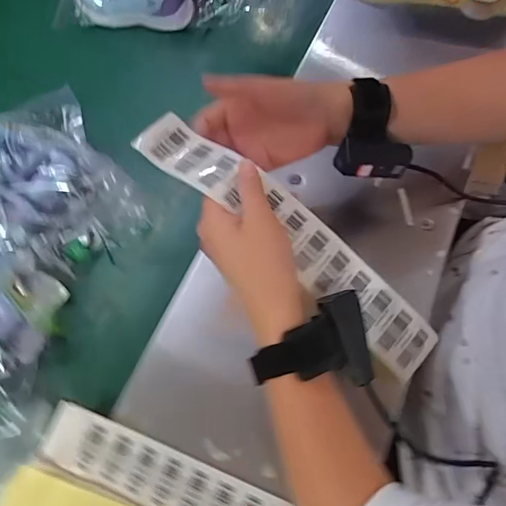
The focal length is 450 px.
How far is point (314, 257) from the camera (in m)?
0.363
